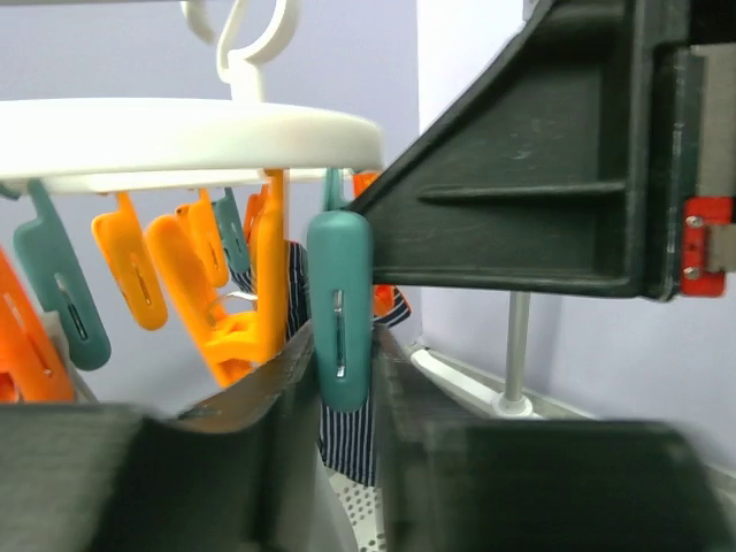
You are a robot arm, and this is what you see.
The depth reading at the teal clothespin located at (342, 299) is 11.4 centimeters.
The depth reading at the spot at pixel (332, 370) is 11.9 centimeters.
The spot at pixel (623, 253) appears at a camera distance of 9.5 centimeters.
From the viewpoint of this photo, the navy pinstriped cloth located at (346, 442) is 42.5 centimeters away.
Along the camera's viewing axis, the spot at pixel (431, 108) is 66.4 centimeters out.
